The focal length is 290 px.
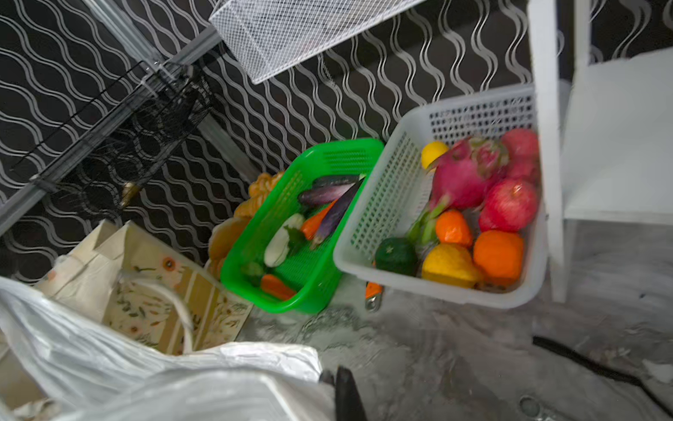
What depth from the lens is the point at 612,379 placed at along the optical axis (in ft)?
0.913

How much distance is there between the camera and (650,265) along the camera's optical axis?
1.046ft

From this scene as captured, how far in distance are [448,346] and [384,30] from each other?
1.554 ft

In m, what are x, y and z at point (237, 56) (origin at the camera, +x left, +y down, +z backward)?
(0.159, -0.229, -0.470)

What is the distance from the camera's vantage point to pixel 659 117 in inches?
9.79

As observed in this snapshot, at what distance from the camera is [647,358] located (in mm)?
276

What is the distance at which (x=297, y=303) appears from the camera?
0.429 meters

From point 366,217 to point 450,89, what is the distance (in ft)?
0.866

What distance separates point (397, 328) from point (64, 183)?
69.6 cm

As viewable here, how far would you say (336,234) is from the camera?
472 millimetres

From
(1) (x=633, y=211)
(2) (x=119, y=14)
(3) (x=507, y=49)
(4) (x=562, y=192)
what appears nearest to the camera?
(1) (x=633, y=211)

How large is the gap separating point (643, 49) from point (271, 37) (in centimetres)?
49.2

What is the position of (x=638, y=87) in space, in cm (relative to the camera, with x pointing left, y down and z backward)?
(-28.6, -10.8, -27.8)

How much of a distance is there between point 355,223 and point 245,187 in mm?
587

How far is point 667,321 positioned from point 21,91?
101.3cm

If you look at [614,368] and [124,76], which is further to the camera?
[124,76]

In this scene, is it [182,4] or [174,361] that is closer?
[174,361]

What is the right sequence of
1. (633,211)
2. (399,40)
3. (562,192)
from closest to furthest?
1. (633,211)
2. (562,192)
3. (399,40)

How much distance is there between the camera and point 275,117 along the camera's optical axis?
74.4cm

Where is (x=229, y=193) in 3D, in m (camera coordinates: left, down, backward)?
(0.332, -0.048, -0.892)

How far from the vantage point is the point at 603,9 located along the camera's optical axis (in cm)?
37.1

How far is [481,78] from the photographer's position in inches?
19.13

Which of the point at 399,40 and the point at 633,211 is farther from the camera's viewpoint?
the point at 399,40
